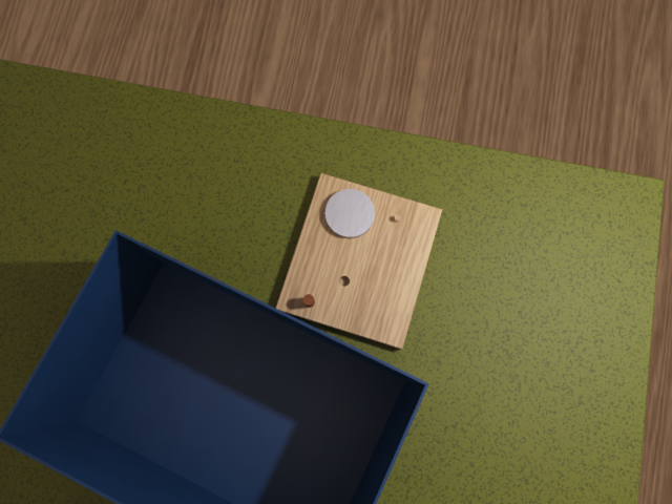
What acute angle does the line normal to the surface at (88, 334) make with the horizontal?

0 deg.

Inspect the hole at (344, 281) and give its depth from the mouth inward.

0.8 centimeters.

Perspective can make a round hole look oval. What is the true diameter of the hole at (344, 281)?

1.1 centimeters.

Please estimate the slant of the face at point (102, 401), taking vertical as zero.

90 deg.

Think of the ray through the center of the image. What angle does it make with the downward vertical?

12 deg.

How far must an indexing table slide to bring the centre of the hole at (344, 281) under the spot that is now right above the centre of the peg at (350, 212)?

6.9 centimeters.

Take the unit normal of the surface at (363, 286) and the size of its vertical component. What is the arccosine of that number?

0 deg.

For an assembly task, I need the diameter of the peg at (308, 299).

1.1 centimeters.

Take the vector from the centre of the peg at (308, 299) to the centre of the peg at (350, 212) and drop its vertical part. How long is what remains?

9.9 centimeters.

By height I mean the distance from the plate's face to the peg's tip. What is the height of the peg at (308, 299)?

2.1 centimeters.

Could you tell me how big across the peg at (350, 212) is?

5.1 centimeters.

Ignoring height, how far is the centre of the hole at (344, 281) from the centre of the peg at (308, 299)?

4.1 centimeters.

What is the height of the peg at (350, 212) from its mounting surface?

0.8 centimeters.

